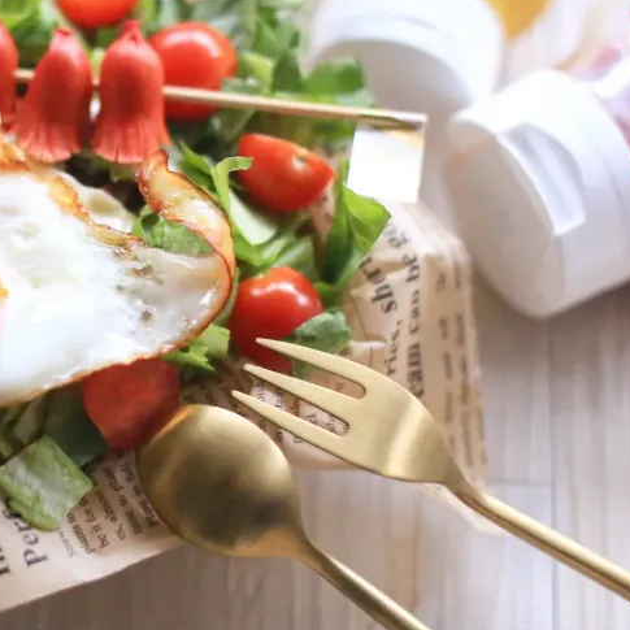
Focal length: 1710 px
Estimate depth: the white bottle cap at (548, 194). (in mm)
roughly 413mm
